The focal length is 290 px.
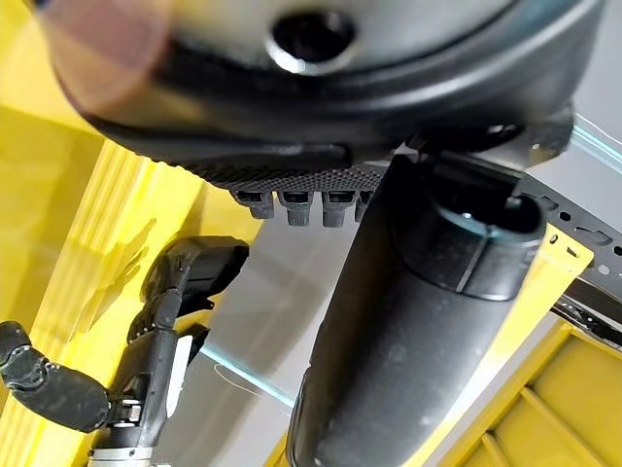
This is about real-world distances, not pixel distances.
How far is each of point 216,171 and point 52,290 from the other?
1.143 feet

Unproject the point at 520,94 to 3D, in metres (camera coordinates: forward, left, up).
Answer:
(0.043, -0.029, 0.022)

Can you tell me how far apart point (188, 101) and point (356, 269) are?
1.78 inches

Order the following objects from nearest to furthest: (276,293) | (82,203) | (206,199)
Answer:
1. (82,203)
2. (206,199)
3. (276,293)

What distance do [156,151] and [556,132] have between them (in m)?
0.075

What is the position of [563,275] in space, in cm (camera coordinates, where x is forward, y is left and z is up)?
(27.1, -21.8, -2.8)

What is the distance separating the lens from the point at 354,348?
0.066 meters

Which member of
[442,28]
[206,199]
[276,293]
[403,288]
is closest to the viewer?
[442,28]

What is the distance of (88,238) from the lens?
29.9 cm

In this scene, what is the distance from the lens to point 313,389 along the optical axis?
0.079 m

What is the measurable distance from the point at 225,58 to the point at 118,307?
0.420 meters

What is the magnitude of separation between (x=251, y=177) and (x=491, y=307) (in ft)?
0.248

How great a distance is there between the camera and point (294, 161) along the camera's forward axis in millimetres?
64

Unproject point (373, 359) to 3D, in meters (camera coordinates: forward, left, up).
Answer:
(0.064, -0.010, -0.025)

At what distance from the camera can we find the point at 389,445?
0.074 metres

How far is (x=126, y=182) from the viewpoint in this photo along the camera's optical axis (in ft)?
0.935

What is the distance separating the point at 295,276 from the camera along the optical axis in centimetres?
71.5

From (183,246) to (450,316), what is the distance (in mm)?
413

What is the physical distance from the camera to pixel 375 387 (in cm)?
6.6

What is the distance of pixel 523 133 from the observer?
50mm

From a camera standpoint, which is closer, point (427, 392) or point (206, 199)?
point (427, 392)

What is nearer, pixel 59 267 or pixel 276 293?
pixel 59 267

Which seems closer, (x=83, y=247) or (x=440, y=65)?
(x=440, y=65)
